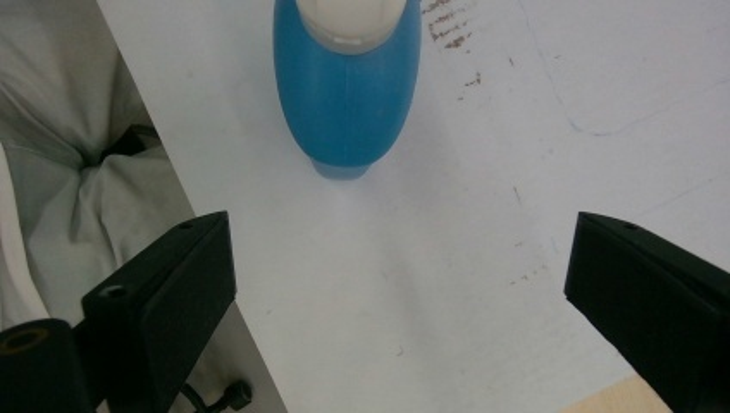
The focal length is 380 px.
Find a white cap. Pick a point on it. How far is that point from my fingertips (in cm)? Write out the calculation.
Where the fingertips would meet: pixel (393, 228), depth ≈ 11.2 cm
White cap: pixel (350, 24), depth ≈ 10.6 cm
Ahead = object depth - fingertip depth = 10.6 - 11.2 = -0.6 cm
Right of the fingertips ≈ -1.3 cm
Down from the fingertips ≈ -5.8 cm
Total distance = √(ahead² + right² + down²) = √((-0.6)² + (-1.3)² + (-5.8)²) = 6.0 cm
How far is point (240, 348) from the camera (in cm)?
93.6
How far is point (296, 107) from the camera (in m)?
0.138
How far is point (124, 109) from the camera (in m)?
0.449
